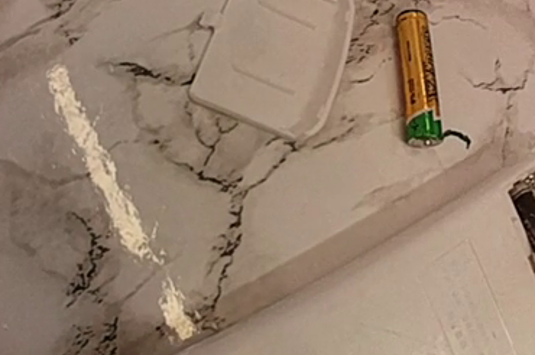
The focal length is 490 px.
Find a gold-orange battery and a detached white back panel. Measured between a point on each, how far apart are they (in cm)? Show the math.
Gold-orange battery: pixel (417, 75), depth ≈ 13.4 cm
Detached white back panel: pixel (272, 51), depth ≈ 13.2 cm
Gap across the image ≈ 4.3 cm
Depth gap = 13.4 − 13.2 = 0.2 cm
Total distance = √(gap across the image² + depth gap²) = √(4.3² + 0.2²) = 4.3 cm
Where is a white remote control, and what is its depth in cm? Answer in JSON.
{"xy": [399, 348], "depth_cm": 10.2}
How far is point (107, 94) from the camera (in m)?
0.12
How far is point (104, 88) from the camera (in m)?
0.12
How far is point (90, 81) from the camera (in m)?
0.12
